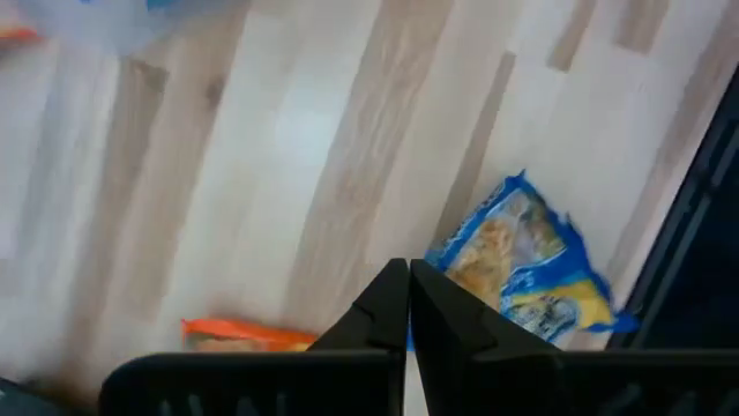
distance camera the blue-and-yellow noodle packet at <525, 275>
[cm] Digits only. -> 23.5
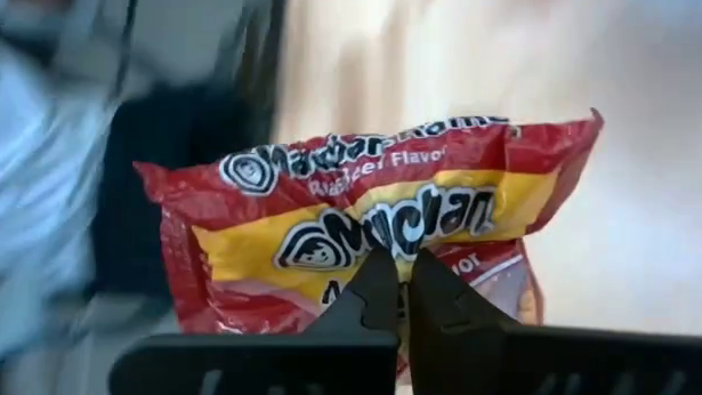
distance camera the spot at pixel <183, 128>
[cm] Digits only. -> 36.2
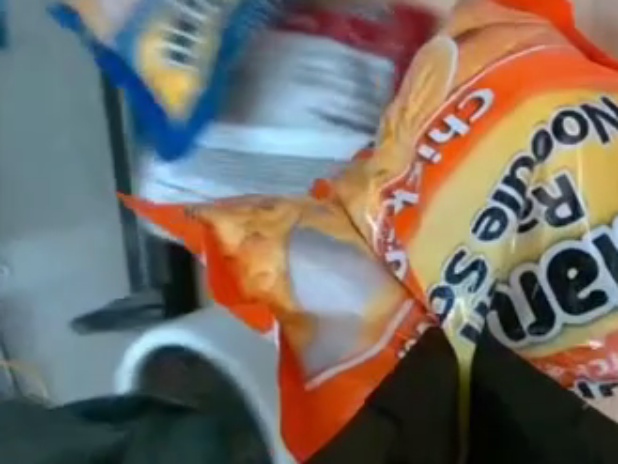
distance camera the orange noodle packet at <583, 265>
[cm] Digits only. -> 9.6
